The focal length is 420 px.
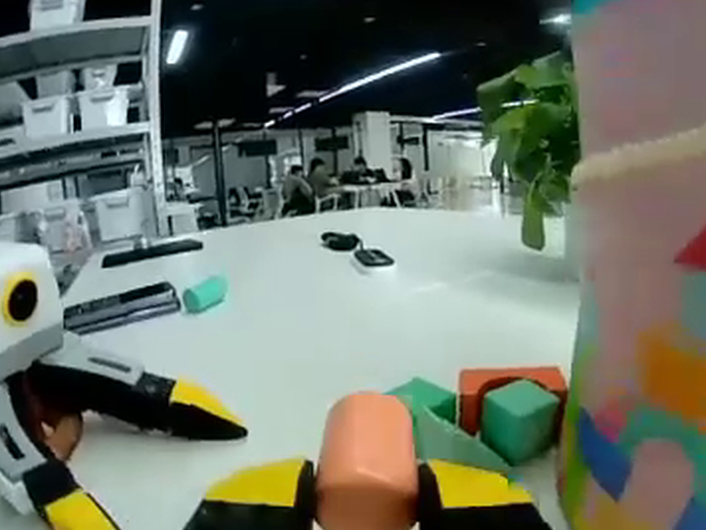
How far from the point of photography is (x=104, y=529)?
11.7cm

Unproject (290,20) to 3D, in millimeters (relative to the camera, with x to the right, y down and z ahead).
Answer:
(-641, -2525, 3753)

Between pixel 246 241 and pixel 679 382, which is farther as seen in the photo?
pixel 246 241

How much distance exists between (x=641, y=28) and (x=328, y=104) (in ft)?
20.386

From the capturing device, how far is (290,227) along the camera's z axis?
1219mm

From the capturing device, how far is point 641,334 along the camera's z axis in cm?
9.8

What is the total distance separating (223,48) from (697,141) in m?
4.978

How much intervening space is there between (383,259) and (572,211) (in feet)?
0.891

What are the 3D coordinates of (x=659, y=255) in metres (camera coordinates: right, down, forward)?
(0.082, -0.003, 0.089)

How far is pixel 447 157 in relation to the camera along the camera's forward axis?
5.912 m

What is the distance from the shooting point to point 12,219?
5.188ft

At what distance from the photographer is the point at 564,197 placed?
435 millimetres

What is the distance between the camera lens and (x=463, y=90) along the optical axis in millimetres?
5665

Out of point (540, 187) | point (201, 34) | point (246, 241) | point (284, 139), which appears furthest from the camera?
point (284, 139)

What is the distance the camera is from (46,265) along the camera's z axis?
17.8cm

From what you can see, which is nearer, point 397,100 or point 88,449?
point 88,449

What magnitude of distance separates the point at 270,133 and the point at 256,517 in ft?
20.672

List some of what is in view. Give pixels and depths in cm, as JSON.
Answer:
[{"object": "orange block", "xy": [369, 463], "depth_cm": 10.3}]
